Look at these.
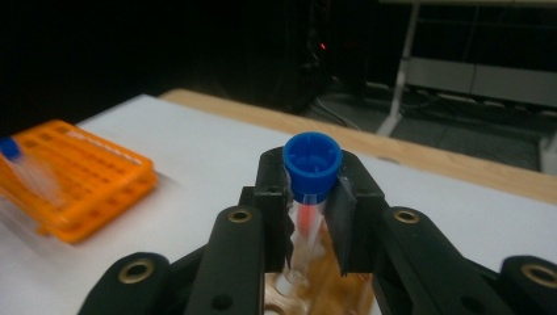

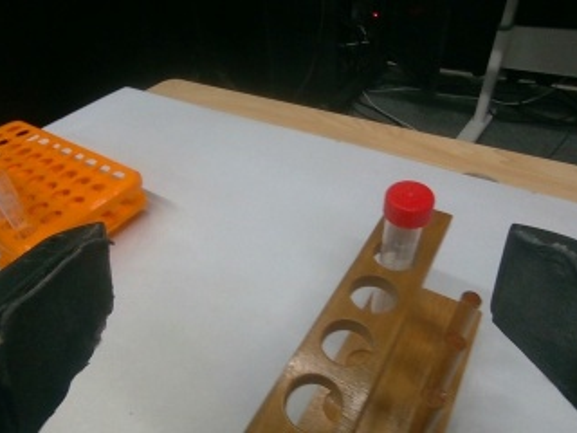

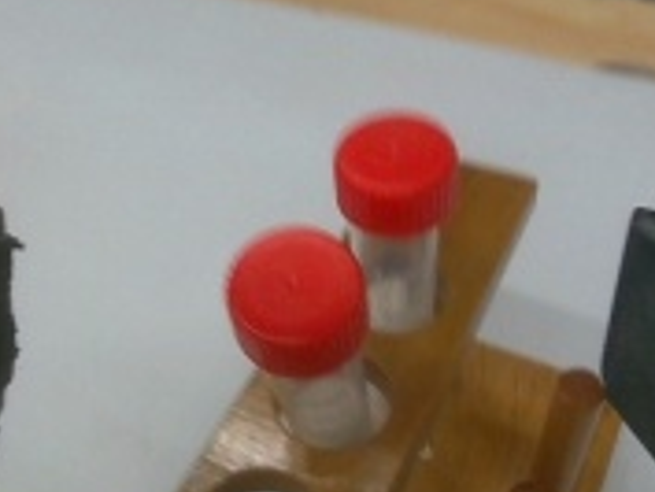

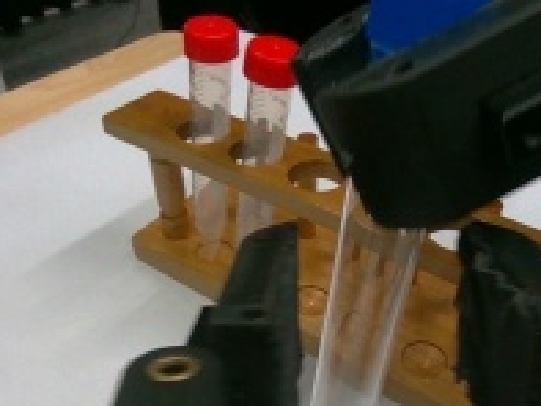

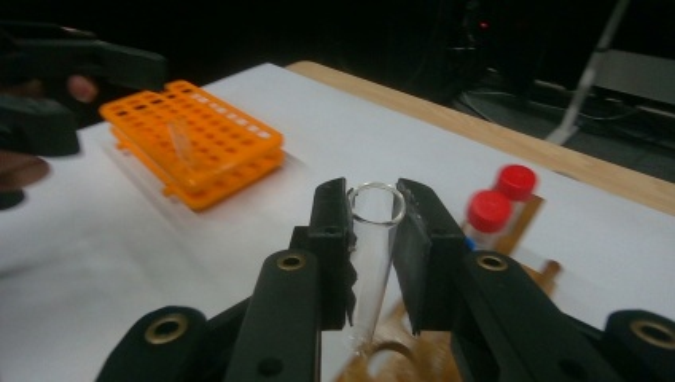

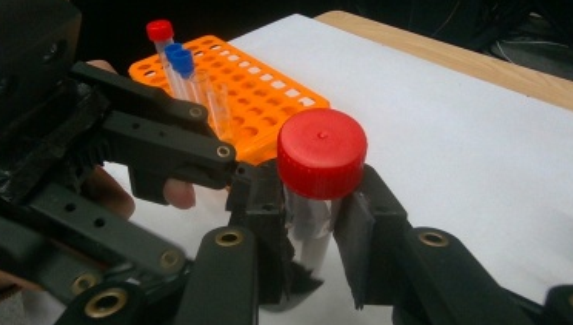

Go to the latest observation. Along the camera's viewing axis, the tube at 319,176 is 0.076m out.
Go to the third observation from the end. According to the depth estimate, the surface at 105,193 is 0.380m from the camera.
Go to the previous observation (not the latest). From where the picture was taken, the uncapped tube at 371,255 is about 0.088m away.
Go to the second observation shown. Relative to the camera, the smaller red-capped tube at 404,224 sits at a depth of 0.173m.
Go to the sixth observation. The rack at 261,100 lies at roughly 0.334m from the camera.
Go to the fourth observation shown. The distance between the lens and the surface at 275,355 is 0.075m.
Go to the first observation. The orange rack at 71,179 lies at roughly 0.345m from the camera.
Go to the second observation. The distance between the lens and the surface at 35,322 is 0.058m.
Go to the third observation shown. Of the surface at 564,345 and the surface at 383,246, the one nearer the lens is the surface at 383,246.
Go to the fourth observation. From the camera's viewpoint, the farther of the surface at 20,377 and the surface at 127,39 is the surface at 127,39.
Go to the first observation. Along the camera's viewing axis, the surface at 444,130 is 1.648m out.
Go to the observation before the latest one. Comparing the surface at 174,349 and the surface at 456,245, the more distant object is the surface at 456,245.
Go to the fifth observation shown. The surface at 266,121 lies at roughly 0.510m from the camera.
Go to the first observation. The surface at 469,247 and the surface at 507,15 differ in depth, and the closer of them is the surface at 469,247.
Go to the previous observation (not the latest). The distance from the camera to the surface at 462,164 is 0.416m.
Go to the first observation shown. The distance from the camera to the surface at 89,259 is 0.304m.
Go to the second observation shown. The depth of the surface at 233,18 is 1.534m.
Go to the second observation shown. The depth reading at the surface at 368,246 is 0.216m.
